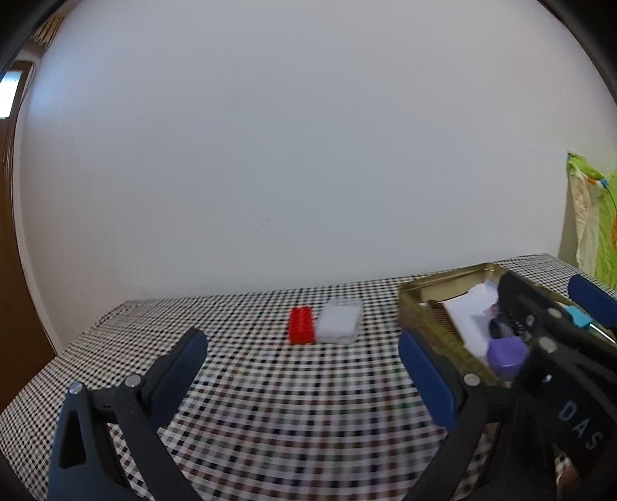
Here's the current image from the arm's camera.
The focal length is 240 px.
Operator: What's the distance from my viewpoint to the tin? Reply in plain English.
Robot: About 0.295 m from the camera.
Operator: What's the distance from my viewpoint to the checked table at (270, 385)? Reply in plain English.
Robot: About 0.222 m from the camera.
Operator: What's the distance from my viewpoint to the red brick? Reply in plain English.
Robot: About 0.298 m from the camera.
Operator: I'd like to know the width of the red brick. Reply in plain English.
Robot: roughly 0.034 m
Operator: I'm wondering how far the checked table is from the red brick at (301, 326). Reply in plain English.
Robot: About 0.094 m.
